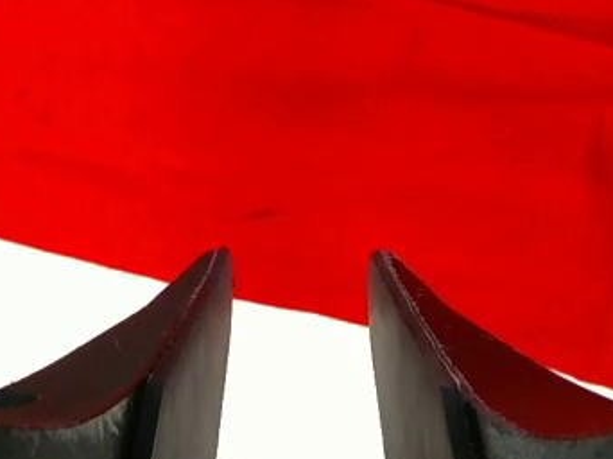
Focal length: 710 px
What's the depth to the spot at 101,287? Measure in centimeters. 27 cm or so.
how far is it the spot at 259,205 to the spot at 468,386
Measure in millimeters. approx 173 mm
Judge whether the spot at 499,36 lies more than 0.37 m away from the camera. nope
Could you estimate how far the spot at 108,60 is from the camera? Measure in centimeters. 23 cm from the camera.
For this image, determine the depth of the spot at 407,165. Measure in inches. About 9 in.
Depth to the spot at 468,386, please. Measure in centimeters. I'd estimate 8 cm.
